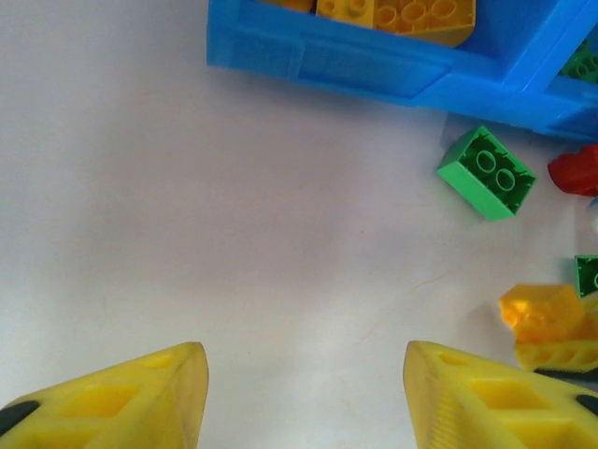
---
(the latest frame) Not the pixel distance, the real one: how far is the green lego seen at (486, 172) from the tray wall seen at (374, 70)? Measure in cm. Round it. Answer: 9 cm
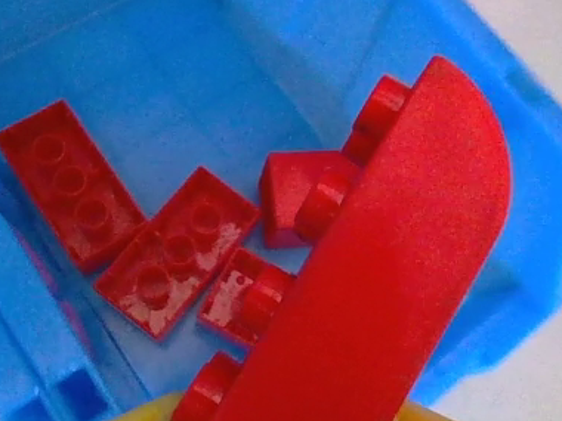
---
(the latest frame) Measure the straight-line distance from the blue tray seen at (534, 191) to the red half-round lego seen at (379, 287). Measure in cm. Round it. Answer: 13 cm
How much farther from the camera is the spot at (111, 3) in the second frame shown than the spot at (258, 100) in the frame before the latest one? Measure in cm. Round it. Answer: 7 cm
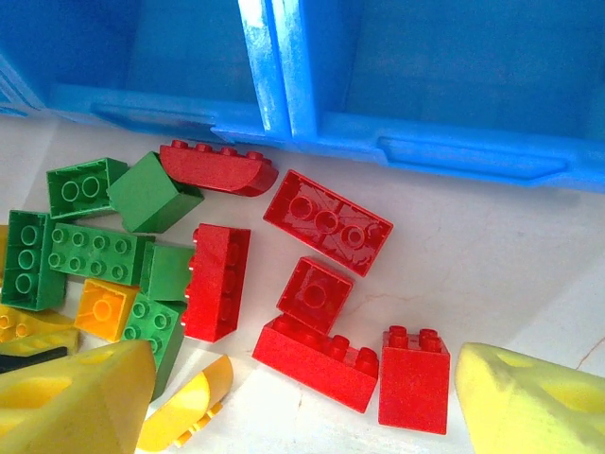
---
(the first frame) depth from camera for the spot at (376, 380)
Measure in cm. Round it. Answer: 20 cm
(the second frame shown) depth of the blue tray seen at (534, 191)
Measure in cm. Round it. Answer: 18 cm
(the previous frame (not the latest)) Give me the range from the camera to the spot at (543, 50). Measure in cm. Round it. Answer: 31 cm
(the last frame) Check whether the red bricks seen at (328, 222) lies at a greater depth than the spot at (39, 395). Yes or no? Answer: yes
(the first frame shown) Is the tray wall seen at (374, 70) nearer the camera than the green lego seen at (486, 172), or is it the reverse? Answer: the tray wall
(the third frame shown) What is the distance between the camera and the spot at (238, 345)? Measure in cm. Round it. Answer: 23 cm
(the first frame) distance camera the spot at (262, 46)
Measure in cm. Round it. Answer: 16 cm
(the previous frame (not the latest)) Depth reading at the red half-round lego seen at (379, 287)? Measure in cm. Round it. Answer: 7 cm
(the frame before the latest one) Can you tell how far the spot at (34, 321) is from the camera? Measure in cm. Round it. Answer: 13 cm
